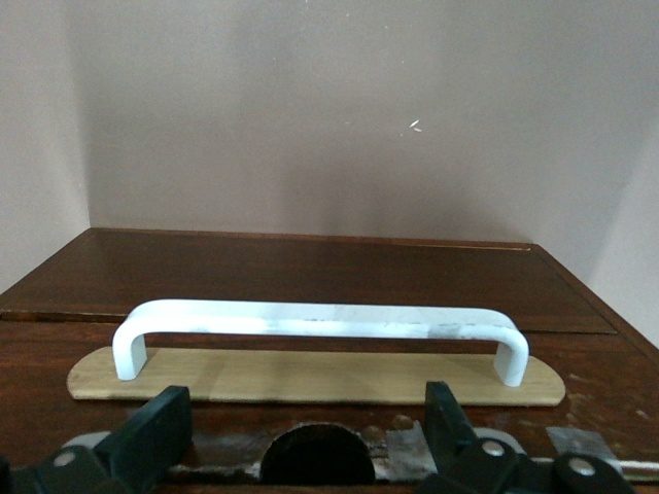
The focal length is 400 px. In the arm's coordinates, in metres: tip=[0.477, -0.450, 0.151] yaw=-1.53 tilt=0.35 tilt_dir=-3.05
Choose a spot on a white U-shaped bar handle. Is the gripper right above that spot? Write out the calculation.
White U-shaped bar handle: at (157, 316)
Spot straight below the gripper: (307, 402)
Error right in the picture ~ -0.055 m
Error up in the picture ~ 0.041 m
Picture right, in the arm's axes = (cos(yaw), sin(yaw)) = (cos(-1.53), sin(-1.53)) = (0.041, -0.999)
Picture up, in the arm's axes = (-sin(yaw), cos(yaw)) = (0.999, 0.041)
Move = error right * picture right + error up * picture up = -0.055 * (0.041, -0.999) + 0.041 * (0.999, 0.041) = (0.039, 0.057) m
Goal = tip + move = (0.477, -0.450) + (0.039, 0.057) = (0.516, -0.393) m
Distance to move = sqrt(0.039**2 + 0.057**2) = 0.069 m
Lined up (within 0.02 m)? 0.069 >= 0.02, so no
